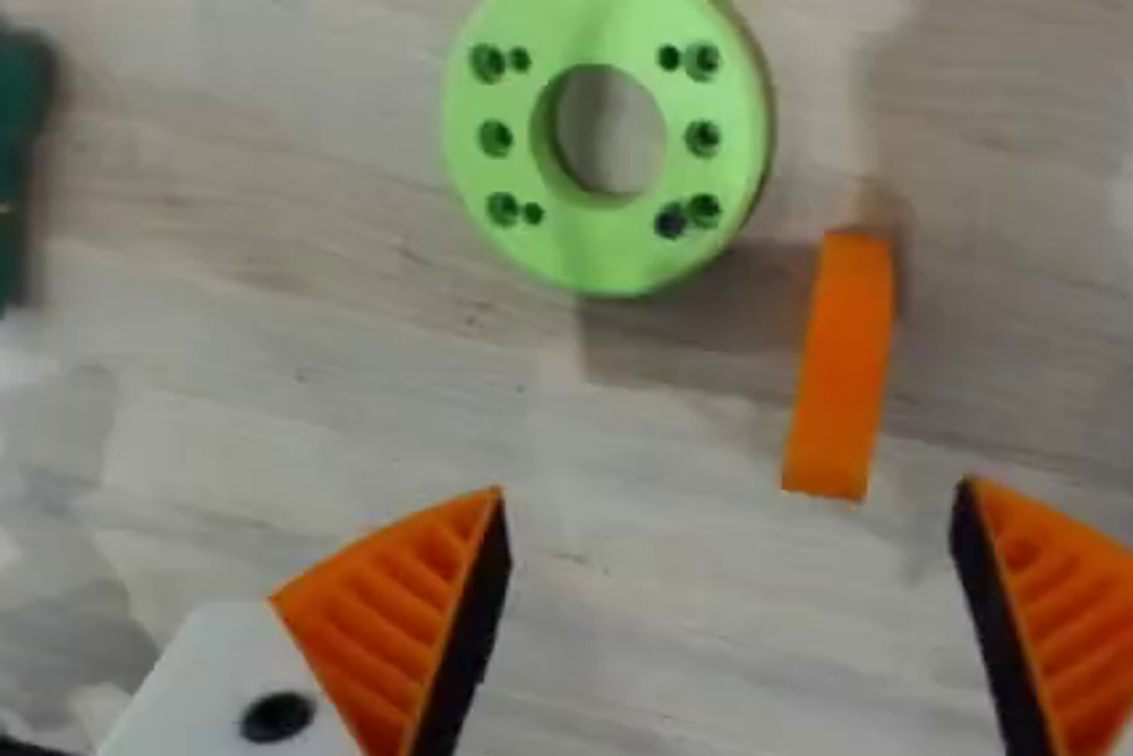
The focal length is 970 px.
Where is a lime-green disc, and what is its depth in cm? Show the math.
Pixel: (605, 243)
Endpoints: (445, 147), (769, 147)
Apparent span = 769 - 445 = 324 px
Physical span ≈ 9.0 cm
Distance from the camera = focal length · physical span / apparent span = 970 · 9.0 / 324 = 26.9 cm
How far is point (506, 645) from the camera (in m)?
0.370
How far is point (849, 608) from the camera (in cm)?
34.2
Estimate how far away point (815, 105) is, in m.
0.270
